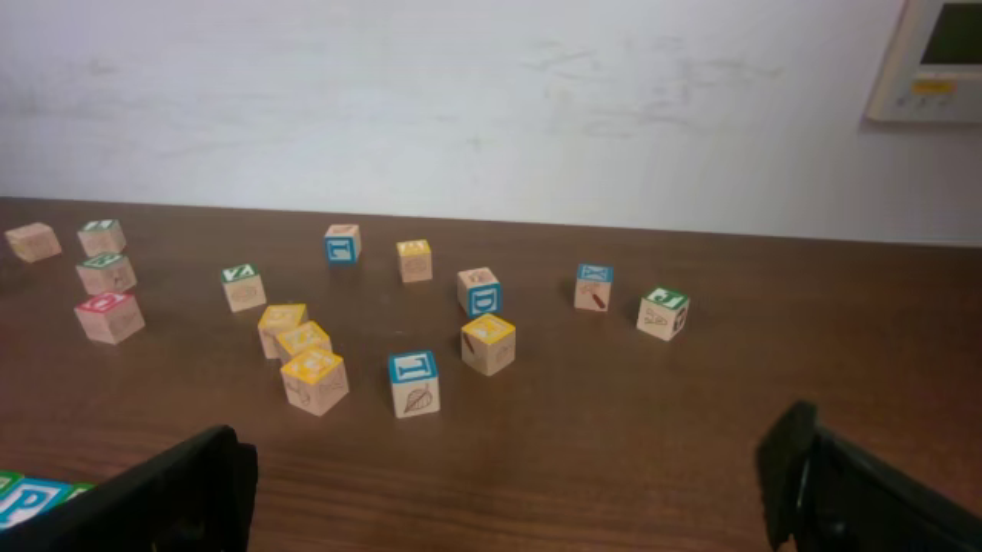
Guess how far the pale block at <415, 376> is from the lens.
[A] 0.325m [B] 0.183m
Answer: [A]
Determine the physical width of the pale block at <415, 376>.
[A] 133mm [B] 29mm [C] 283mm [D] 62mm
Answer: [B]
